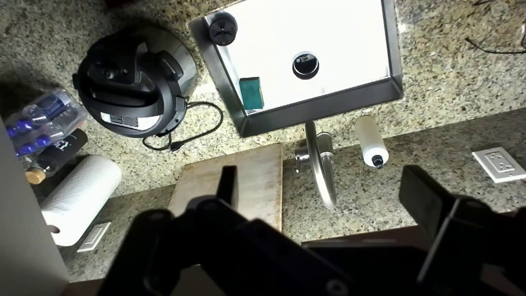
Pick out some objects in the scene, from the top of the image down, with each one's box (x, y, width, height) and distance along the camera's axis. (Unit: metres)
- metal sink: [189, 0, 213, 136], 1.005 m
- black sink stopper: [209, 12, 29, 34], 0.941 m
- black pressure cooker: [73, 27, 124, 111], 0.652 m
- green sponge: [239, 77, 25, 33], 1.078 m
- plastic water bottle: [16, 89, 56, 42], 0.911 m
- plastic water bottle: [16, 106, 69, 51], 0.898 m
- white paper towel roll: [355, 116, 34, 53], 0.785 m
- silver faucet: [295, 121, 42, 88], 0.646 m
- wooden cutting board: [168, 143, 115, 88], 0.942 m
- white electrical outlet: [472, 147, 54, 36], 0.749 m
- white paper towel roll: [42, 155, 80, 91], 0.931 m
- white electrical outlet: [77, 222, 34, 30], 1.064 m

